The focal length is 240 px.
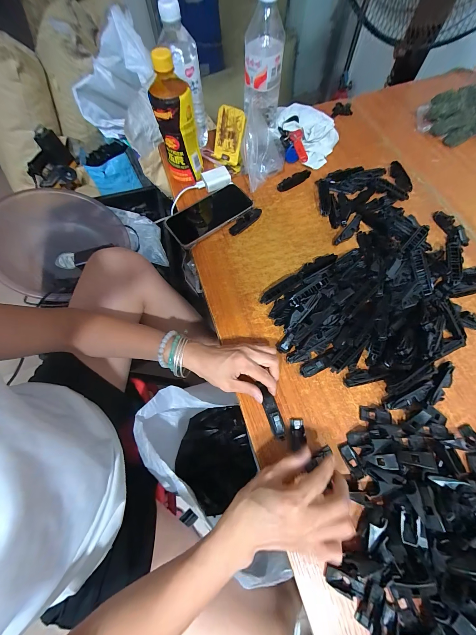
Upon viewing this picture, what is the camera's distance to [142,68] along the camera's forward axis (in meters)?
0.718

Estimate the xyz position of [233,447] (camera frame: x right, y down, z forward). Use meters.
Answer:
(-0.014, 0.366, 0.685)

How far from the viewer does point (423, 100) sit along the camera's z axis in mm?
592

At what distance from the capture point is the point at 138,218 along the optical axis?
0.843 metres

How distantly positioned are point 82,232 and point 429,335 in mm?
1001

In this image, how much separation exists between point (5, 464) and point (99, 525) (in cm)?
21.0

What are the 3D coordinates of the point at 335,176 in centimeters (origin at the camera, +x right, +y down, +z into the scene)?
(19.7, -28.6, 49.4)

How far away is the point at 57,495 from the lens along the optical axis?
0.218m

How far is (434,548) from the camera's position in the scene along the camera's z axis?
26.5cm

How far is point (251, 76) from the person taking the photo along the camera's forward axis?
1.484 ft

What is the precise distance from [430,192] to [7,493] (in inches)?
29.16

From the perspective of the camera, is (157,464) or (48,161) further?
(48,161)

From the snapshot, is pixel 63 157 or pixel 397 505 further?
pixel 63 157

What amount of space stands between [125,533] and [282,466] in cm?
35.9

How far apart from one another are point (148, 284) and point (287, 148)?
403mm

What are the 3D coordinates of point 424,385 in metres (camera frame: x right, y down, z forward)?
(0.260, 0.094, 0.339)

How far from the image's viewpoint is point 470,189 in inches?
19.35

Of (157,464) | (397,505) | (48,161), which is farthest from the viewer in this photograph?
(48,161)

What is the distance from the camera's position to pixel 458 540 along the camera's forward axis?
0.268 meters

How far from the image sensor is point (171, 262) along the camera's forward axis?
0.889m

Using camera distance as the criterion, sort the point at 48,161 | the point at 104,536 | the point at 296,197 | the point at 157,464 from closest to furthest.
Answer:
the point at 104,536 < the point at 157,464 < the point at 296,197 < the point at 48,161

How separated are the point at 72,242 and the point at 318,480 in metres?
0.961

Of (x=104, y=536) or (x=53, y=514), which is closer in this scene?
(x=53, y=514)
